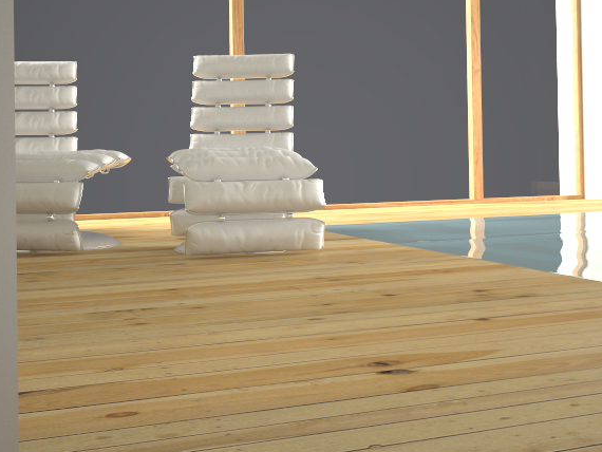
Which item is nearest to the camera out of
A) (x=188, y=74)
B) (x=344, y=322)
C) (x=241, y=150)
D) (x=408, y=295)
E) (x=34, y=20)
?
(x=344, y=322)

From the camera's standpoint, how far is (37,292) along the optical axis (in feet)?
9.44

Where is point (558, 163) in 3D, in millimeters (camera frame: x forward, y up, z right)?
(7320, 493, 2019)

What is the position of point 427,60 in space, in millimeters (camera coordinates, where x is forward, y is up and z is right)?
(6826, 1218, 932)

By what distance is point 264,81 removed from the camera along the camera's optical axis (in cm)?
515

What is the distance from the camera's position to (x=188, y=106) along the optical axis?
617 centimetres

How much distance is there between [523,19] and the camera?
7119mm

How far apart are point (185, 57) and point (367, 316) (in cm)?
411

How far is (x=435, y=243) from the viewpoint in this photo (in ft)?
13.5

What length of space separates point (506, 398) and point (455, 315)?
30.8 inches

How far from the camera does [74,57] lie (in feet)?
19.3

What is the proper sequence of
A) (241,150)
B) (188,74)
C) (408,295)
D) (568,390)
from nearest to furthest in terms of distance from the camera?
(568,390) < (408,295) < (241,150) < (188,74)

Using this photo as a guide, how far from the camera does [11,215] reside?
52cm

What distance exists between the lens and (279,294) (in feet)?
9.03

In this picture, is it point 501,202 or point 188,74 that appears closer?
point 188,74

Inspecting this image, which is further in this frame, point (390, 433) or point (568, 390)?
point (568, 390)

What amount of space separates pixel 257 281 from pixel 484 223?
2445mm

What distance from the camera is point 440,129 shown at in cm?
691

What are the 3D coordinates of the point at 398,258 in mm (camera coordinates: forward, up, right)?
(3598, -121, 373)

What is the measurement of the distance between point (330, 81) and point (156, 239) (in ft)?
7.97

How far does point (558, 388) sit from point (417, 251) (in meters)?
2.18

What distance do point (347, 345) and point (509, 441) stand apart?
696 millimetres

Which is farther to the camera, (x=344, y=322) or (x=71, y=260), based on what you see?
(x=71, y=260)
